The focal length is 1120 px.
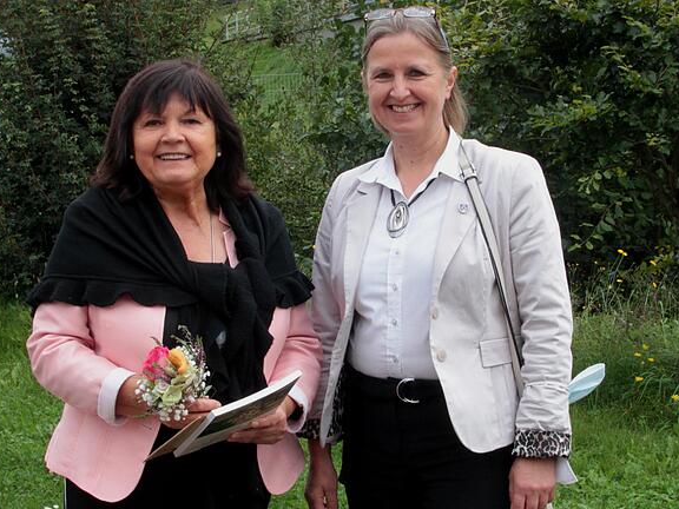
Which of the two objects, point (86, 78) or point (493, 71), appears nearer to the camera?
point (493, 71)

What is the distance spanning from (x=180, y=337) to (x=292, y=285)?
1.50ft

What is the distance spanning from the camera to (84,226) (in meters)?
3.22

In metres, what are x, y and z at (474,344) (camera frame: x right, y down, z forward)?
(0.38, 0.25, 3.17)

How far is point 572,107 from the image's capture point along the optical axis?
5866 millimetres

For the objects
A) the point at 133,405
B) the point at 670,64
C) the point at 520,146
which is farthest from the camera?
the point at 520,146

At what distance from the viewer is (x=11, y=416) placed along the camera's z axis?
6462 millimetres

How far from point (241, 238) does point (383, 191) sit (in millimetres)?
458

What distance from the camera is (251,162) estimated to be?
27.1 ft

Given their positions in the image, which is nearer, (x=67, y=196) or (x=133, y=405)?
(x=133, y=405)

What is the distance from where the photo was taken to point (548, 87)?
6.61 meters

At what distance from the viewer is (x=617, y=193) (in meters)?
6.50

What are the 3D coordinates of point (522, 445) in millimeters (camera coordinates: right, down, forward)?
(510, 533, 3127)

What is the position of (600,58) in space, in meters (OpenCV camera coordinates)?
(1.40, -1.06, 6.06)

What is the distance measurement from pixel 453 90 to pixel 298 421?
1.13 meters

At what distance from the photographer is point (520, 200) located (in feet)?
10.4

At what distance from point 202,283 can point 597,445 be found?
3275 mm

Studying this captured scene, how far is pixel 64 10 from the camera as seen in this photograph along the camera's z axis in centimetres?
827

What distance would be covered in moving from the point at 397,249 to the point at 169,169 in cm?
71

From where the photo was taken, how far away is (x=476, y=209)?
3.18m

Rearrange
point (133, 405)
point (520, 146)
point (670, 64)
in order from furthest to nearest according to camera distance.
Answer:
point (520, 146) → point (670, 64) → point (133, 405)

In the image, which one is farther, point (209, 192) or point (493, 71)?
point (493, 71)

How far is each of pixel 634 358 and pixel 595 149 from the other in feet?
4.64
